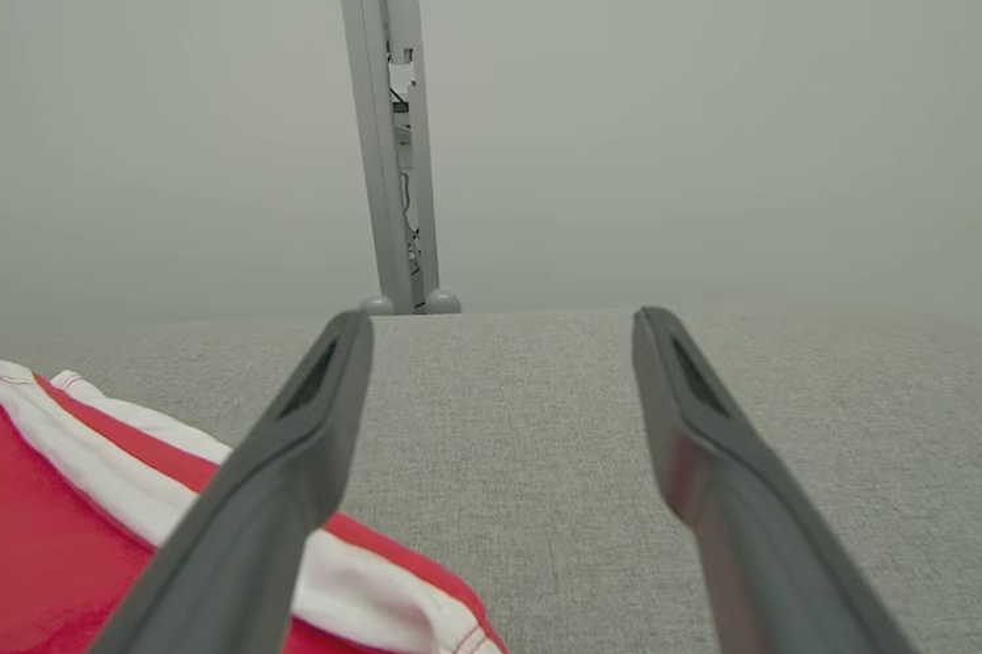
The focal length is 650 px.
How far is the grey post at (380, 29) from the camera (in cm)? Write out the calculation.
Physical size ≈ 7.1 cm
Edges: (346, 33), (421, 25)
Apparent size = √((421 − 346)² + (33 − 25)²) = 75 px
Distance from the camera = focal length × physical size / apparent size = 650 × 7.1 / 75 = 61.5 cm
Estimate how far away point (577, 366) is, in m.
0.359
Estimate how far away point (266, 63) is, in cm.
62.7
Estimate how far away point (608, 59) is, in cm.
63.2
